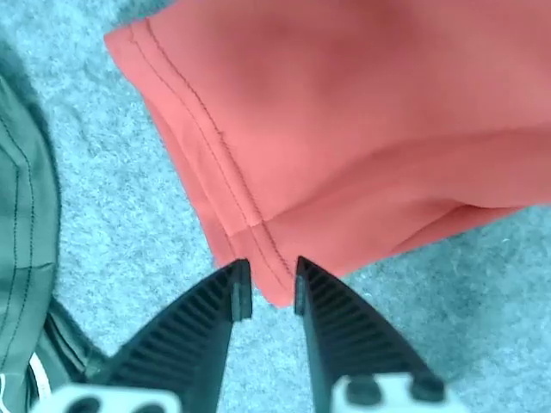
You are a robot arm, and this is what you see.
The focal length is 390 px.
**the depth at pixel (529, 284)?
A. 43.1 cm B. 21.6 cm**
B.

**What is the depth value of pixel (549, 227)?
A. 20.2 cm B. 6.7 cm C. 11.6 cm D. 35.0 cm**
A.

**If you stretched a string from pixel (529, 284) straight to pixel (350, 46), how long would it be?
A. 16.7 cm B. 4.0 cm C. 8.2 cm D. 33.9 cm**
A.

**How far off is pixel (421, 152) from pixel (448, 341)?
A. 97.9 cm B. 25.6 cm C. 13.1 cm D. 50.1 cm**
C.

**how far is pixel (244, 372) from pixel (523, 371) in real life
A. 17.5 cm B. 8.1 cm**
A.

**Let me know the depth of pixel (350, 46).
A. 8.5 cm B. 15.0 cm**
B.

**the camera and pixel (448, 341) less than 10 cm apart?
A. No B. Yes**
A.

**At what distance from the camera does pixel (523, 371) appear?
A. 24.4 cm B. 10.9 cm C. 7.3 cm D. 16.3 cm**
A.

